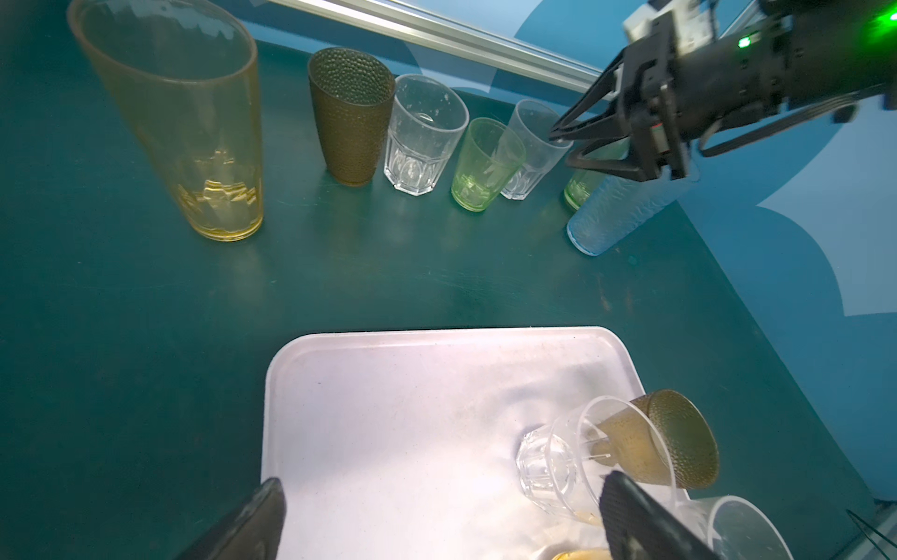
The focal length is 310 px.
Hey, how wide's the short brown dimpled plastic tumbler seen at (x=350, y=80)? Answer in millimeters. 67
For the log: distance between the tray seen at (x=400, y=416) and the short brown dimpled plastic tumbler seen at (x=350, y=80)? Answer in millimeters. 301
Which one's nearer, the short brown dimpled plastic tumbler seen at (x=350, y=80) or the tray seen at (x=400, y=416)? tray
